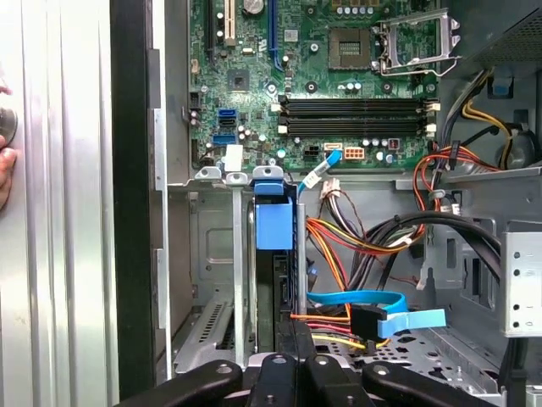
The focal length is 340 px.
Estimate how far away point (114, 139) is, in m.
0.175
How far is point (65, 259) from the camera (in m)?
0.353
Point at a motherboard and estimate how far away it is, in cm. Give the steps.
Position in the image: (289, 85)
Edges: (190, 86), (436, 86)
Apparent span = 436 - 190 = 246 px
Real span ~ 24.4 cm
Depth = focal length * real span / apparent span = 340 * 24.4 / 246 = 33.7 cm
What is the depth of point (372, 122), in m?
0.326
